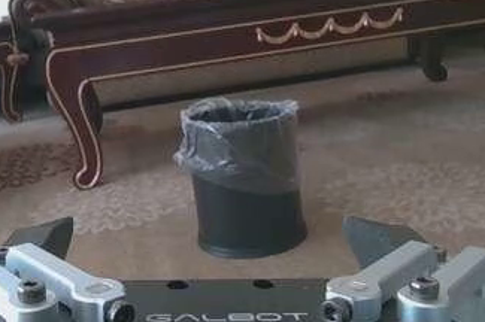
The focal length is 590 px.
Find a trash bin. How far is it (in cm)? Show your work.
Location: (239, 145)
Edge pixels: (193, 181), (297, 173)
Size in pixels = sqrt((297 - 193)^2 + (181 - 173)^2) = 104 px
Physical size: about 20.0 cm
Depth = focal length * physical size / size in pixels = 590 * 20.0 / 104 = 113.5 cm
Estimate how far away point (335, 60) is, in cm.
294.1
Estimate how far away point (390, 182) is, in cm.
141.0
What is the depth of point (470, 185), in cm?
131.9
